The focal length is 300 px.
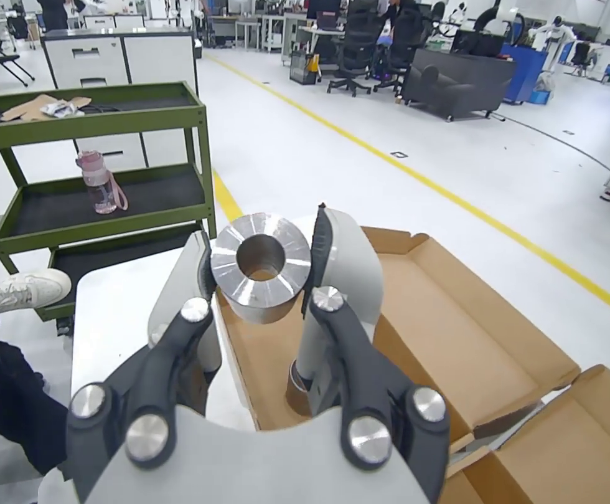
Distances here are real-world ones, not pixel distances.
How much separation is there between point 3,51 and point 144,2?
2.321 m

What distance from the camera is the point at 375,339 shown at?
46.3cm

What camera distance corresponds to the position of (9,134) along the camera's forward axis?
1.894 feet

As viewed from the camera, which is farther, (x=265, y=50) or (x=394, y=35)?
(x=265, y=50)

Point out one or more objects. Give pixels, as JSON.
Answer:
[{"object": "metal ring", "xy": [264, 305]}]

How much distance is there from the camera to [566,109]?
393.5cm

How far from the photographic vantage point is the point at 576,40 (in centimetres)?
458.4

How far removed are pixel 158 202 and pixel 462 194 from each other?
188.2 centimetres

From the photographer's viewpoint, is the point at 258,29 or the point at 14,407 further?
the point at 258,29

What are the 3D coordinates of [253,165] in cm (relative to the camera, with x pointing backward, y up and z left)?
(-207.5, 62.3, 37.5)

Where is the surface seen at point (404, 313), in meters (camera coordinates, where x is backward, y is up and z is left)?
(-0.457, -0.090, -0.145)

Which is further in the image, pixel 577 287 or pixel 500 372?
pixel 577 287

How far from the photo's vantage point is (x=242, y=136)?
95.58 inches

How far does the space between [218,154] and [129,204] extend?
1.317 metres

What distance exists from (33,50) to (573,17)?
8.800 meters

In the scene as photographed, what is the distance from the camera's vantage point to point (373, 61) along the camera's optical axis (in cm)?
368.9

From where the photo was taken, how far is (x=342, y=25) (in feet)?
11.423

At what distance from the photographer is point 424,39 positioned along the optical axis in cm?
326.9
